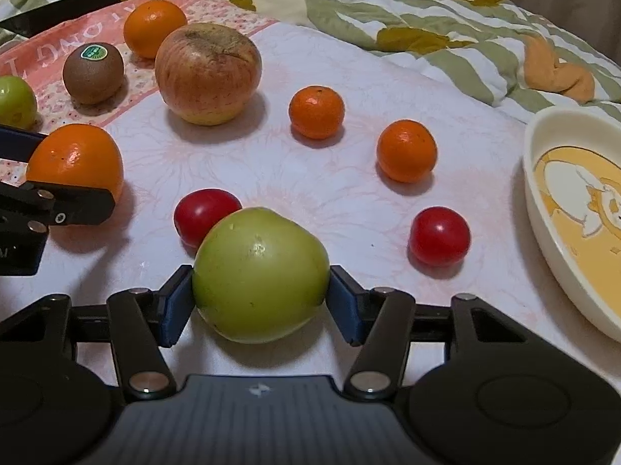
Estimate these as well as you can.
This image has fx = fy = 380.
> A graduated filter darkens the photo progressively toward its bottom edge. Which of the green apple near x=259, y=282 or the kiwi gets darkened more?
The green apple.
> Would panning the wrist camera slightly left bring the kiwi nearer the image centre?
Yes.
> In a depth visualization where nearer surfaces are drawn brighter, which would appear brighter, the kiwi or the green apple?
The green apple.
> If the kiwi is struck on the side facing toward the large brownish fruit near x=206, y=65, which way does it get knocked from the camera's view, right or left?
Left.
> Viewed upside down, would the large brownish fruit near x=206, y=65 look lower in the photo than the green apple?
Yes.
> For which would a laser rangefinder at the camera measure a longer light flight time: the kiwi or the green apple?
The kiwi.
